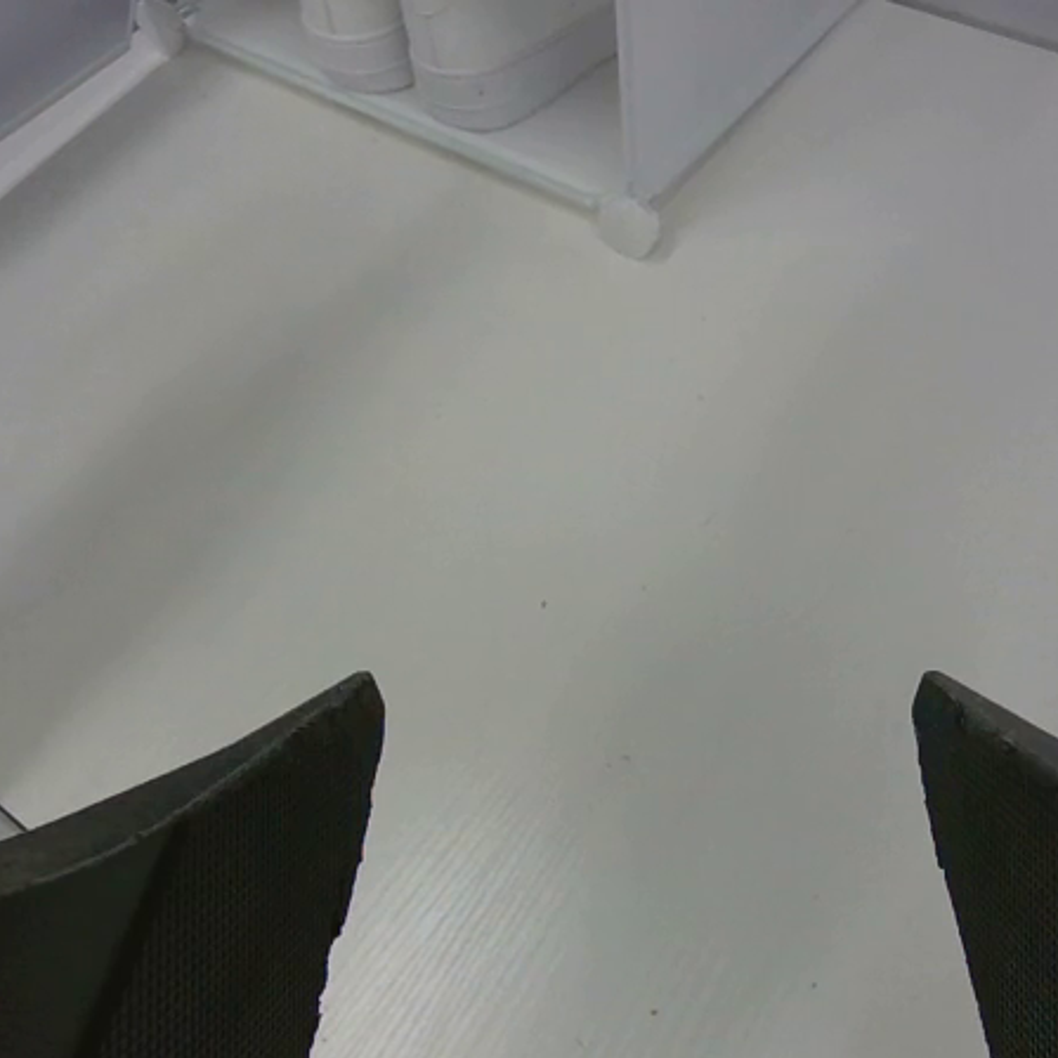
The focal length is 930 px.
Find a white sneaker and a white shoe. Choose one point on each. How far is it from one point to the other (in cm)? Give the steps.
White sneaker: pixel (494, 60), depth: about 53.5 cm
White shoe: pixel (357, 36), depth: about 56.2 cm
Gap across the image: about 9.4 cm
Depth gap = 56.2 - 53.5 = 2.7 cm
Total distance = sqrt(gap across the image^2 + depth gap^2) = sqrt(9.4^2 + 2.7^2) = 9.8 cm
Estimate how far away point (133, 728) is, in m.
0.408
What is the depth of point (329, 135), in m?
0.596
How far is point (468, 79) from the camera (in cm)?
54.2
